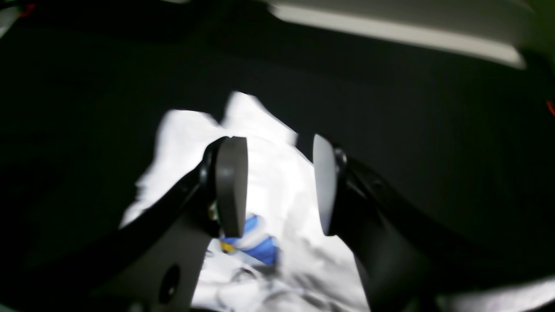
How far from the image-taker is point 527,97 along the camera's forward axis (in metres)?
0.463

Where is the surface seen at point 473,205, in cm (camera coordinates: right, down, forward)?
(29.2, 7.4, 35.3)

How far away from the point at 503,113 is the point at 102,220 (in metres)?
0.690

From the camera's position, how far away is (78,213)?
0.317 metres

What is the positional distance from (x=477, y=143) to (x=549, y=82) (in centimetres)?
27.0

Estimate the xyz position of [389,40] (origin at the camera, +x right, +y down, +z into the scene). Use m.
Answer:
(0.244, -0.257, 0.523)

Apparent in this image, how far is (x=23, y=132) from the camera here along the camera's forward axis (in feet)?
1.214

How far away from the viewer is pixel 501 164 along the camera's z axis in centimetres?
39.0

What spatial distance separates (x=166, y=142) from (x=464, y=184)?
472 mm

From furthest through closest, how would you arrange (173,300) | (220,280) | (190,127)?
(190,127) → (220,280) → (173,300)

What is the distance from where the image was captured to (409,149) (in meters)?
0.394

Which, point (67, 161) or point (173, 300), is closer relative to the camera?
point (173, 300)

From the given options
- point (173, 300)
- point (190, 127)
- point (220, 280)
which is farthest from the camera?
point (190, 127)

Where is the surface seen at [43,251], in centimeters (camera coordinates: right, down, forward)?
(-29.4, 11.9, 29.2)

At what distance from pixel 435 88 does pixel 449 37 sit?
157 millimetres

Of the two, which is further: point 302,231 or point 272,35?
point 272,35

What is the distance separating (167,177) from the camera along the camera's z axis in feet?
1.138

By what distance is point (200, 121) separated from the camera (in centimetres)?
39.4

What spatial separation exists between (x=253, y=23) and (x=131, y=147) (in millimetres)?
369

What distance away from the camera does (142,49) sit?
0.474 m

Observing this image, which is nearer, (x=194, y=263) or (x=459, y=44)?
(x=194, y=263)

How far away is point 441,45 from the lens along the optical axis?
1.687ft

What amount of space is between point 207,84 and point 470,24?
55.1cm
